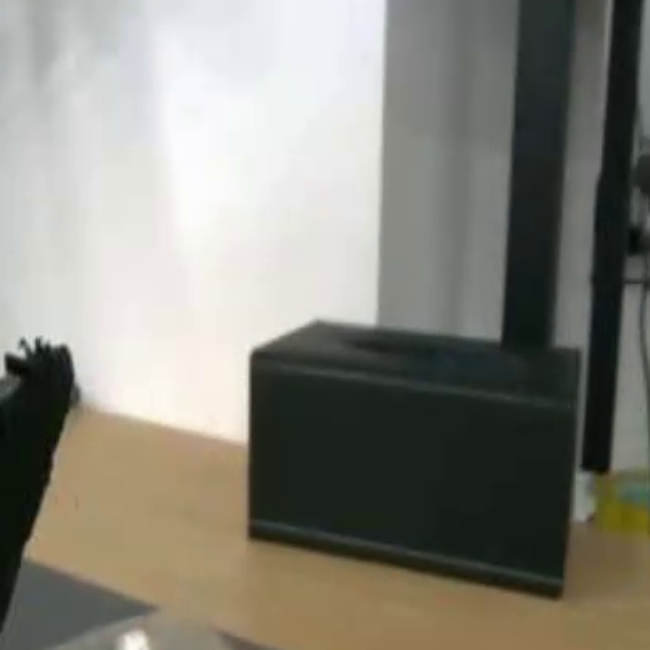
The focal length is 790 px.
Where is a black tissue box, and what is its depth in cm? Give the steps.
Pixel: (404, 449)
Edge pixels: (251, 438), (573, 474)
Apparent size = √((573 − 251)² + (474 − 438)²) = 324 px
Actual size ≈ 19.5 cm
Depth = focal length × actual size ÷ apparent size = 790 × 19.5 ÷ 324 = 47.5 cm
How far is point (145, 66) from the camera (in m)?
0.69
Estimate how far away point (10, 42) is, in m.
0.76
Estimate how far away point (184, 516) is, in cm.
55.1
